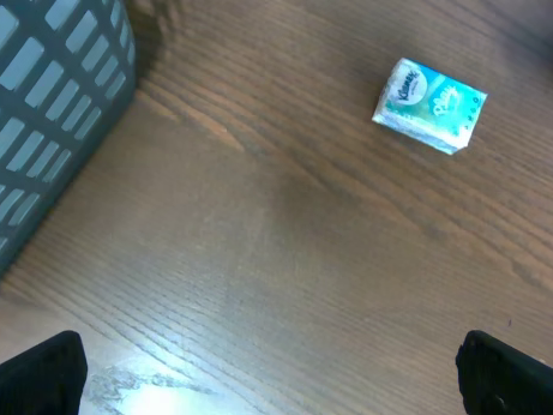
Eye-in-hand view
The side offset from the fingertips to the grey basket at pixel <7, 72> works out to 11.9 cm left.
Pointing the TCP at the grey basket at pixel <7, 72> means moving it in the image up.
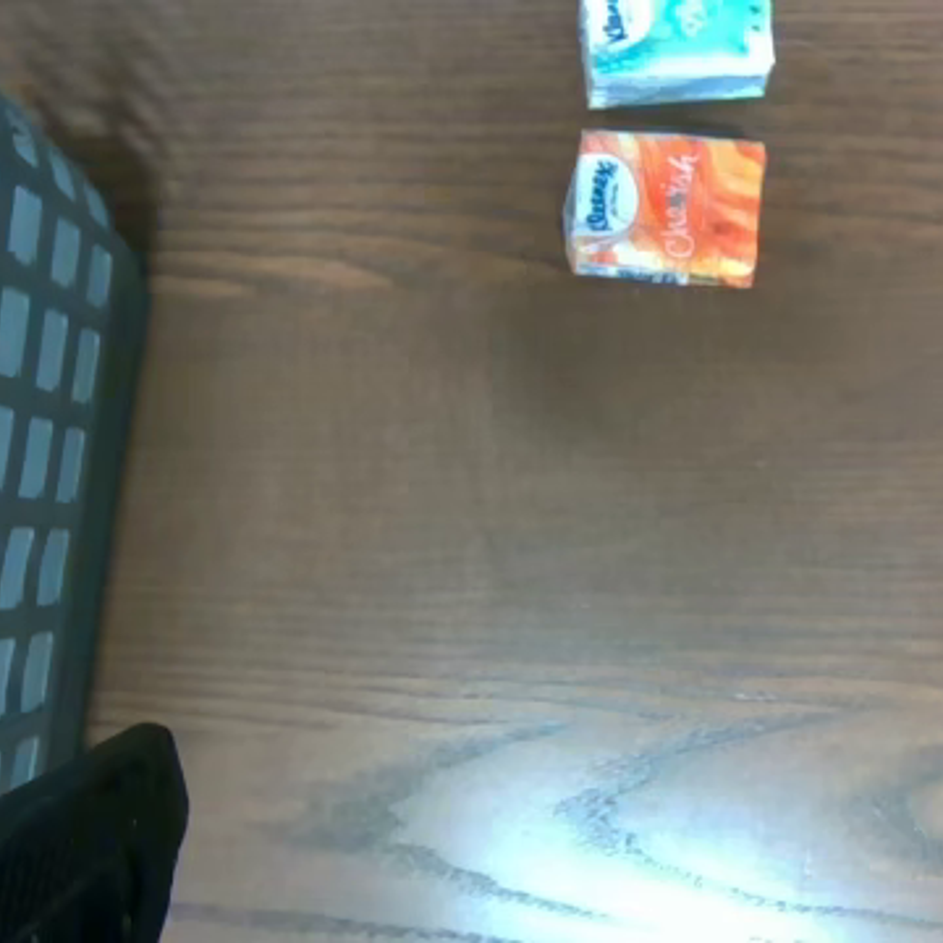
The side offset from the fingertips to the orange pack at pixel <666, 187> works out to 3.2 cm right.
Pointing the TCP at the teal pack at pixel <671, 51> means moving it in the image up.
